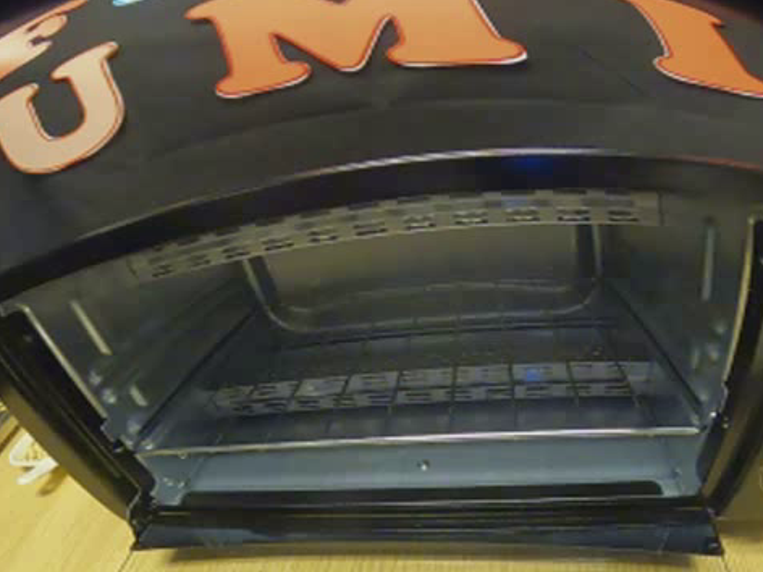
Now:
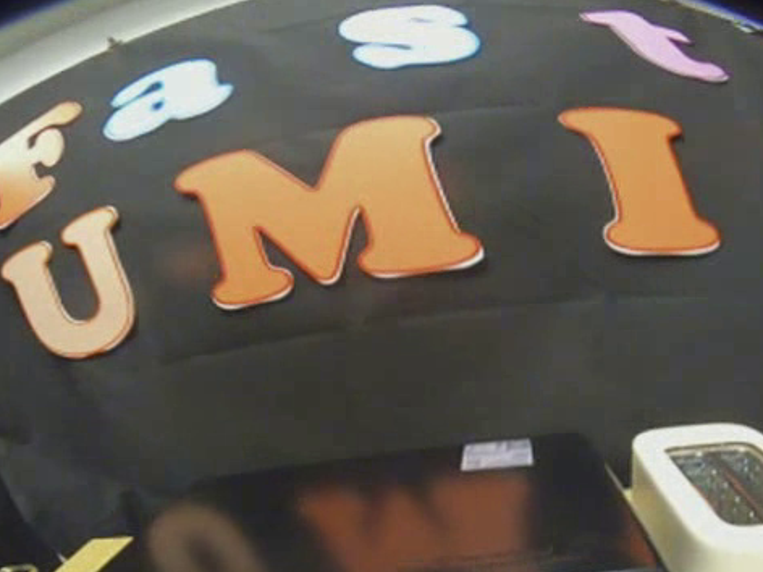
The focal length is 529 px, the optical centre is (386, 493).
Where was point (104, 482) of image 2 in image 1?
hidden
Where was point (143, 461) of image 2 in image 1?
hidden
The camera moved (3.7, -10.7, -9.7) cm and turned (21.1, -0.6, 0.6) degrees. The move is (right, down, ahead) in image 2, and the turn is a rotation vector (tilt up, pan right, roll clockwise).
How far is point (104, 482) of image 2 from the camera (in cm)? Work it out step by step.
In image 1: hidden, so can't triangulate
Depth ≈ 98.6 cm
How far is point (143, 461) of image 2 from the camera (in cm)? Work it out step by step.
In image 1: hidden, so can't triangulate
Depth ≈ 92.9 cm
